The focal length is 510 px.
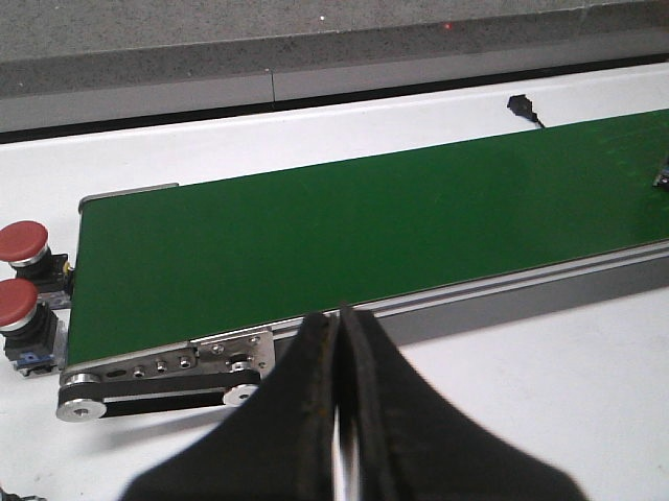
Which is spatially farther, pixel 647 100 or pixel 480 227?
pixel 647 100

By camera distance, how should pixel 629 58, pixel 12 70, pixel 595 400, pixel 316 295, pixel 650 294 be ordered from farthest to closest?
pixel 629 58 → pixel 12 70 → pixel 650 294 → pixel 595 400 → pixel 316 295

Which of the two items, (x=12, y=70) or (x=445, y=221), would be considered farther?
(x=12, y=70)

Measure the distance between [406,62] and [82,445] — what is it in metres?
0.506

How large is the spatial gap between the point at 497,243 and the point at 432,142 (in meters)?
0.225

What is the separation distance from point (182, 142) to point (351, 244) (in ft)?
0.933

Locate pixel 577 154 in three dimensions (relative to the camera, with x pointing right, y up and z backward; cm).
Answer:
(22.0, 6.8, -47.2)

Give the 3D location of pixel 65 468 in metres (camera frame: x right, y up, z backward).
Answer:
(-0.181, -0.160, -0.348)

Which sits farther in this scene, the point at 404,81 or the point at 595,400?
the point at 404,81

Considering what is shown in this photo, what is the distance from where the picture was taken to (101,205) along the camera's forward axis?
1.372 feet

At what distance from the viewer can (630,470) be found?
1.166 ft

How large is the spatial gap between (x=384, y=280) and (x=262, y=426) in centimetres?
30.8

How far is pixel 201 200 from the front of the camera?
1.393ft

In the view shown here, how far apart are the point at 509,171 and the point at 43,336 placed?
1.286ft

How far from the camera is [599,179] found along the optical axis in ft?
1.497

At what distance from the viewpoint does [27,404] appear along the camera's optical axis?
1.240 ft

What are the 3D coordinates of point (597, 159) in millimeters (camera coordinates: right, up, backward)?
(237, 64, -470)

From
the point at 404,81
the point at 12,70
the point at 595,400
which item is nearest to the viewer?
the point at 595,400

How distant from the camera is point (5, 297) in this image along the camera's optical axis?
0.350 m

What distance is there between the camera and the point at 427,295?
1.212 ft

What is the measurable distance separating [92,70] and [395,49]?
0.329 m

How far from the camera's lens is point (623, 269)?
413 mm

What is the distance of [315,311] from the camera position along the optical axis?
0.354 meters
